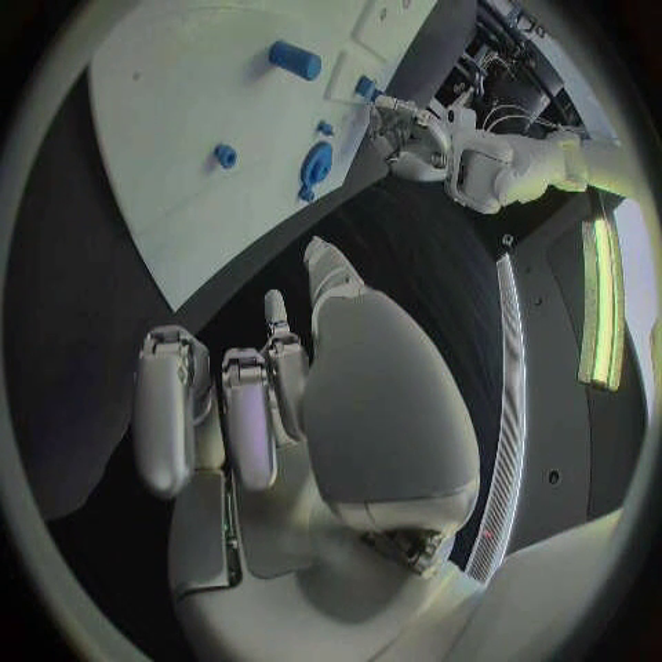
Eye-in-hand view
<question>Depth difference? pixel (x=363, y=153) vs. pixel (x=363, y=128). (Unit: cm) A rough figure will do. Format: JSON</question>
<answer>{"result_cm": 10}</answer>
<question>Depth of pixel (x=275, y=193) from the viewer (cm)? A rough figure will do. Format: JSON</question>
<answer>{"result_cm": 21}</answer>
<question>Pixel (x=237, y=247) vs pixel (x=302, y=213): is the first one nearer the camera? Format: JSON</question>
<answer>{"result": true}</answer>
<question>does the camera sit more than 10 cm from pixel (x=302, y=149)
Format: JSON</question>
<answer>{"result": true}</answer>
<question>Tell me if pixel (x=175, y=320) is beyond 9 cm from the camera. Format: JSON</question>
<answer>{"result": true}</answer>
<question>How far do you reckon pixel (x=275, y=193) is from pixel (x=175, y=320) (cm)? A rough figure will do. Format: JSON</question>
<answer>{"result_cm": 19}</answer>
